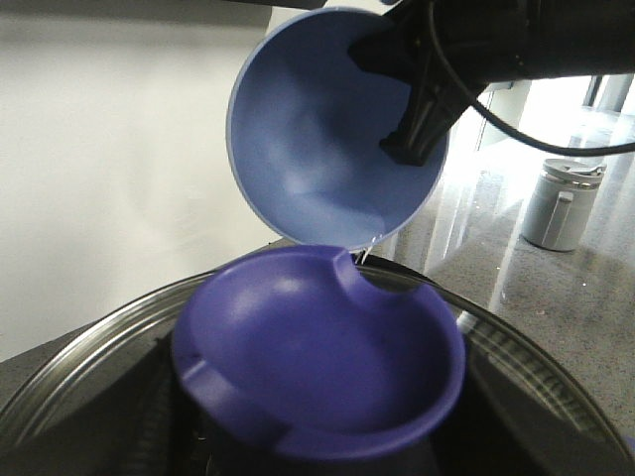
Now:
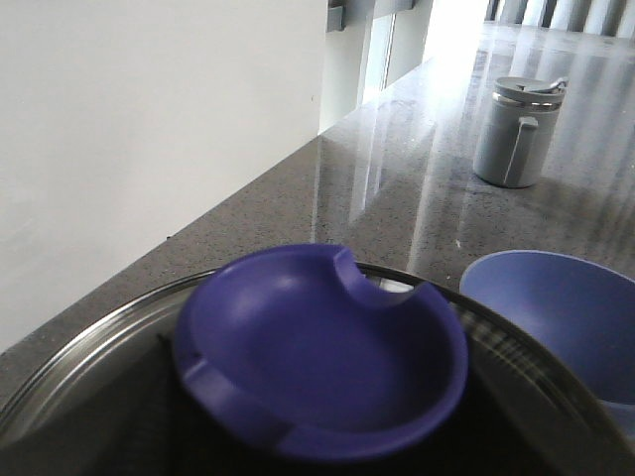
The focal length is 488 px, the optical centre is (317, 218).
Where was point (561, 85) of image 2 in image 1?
[599, 170]
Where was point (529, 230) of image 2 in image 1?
[553, 283]
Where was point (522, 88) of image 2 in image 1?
[567, 169]
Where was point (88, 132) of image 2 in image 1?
hidden
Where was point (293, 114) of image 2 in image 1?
hidden
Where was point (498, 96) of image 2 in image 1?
[545, 173]
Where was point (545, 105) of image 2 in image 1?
[583, 184]
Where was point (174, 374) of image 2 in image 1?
on the gripper
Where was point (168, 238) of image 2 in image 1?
[269, 243]
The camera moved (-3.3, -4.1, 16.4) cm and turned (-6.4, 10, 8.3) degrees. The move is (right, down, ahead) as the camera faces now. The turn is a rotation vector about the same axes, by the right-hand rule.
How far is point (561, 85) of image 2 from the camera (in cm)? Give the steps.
Match in image 1: (599, 170)
Lens distortion: small
Corrected for the turn = (599, 170) rotated by (6.4, -10, -8.3) degrees = (487, 88)
Disparity in x = 487 - 561 = -74 px
Pixels from centre = 487 - 317 = 170 px
Depth = (focal length * move right - pixels from centre * move ahead) / disparity = (488 * (-3.3) - 170 * 16.4) / (-74) = (-1610.4 - 2788) / (-74) = -4398.4 / (-74) = 59.4 cm
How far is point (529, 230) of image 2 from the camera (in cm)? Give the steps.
Match in image 1: (553, 283)
Lens distortion: small
Corrected for the turn = (553, 283) rotated by (6.4, -10, -8.3) degrees = (457, 199)
Disparity in x = 457 - 529 = -72 px
Pixels from centre = 457 - 317 = 140 px
Depth = (focal length * move right - pixels from centre * move ahead) / disparity = (488 * (-3.3) - 140 * 16.4) / (-72) = (-1610.4 - 2296) / (-72) = -3906.4 / (-72) = 54.3 cm
